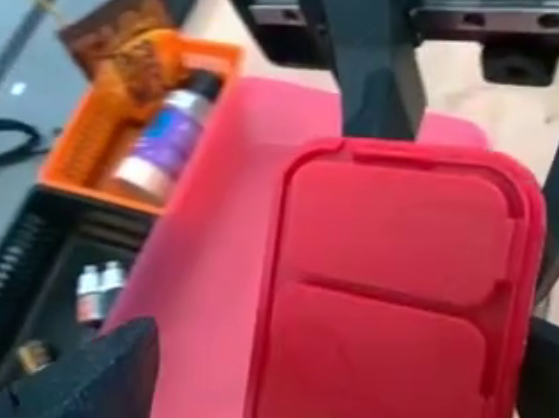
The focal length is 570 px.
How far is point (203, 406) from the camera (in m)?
0.382
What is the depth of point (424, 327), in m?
0.092
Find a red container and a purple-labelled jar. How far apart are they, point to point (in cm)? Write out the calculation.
Red container: pixel (406, 230), depth ≈ 9.4 cm
Purple-labelled jar: pixel (152, 166), depth ≈ 41.6 cm
Offset across the image ≈ 12.0 cm
Depth offset = 41.6 − 9.4 = 32.2 cm
Total distance = √(offset across the image² + depth offset²) = √(12.0² + 32.2²) = 34.4 cm
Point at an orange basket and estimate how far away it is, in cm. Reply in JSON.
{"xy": [94, 143], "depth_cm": 45.9}
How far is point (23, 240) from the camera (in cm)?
41.7
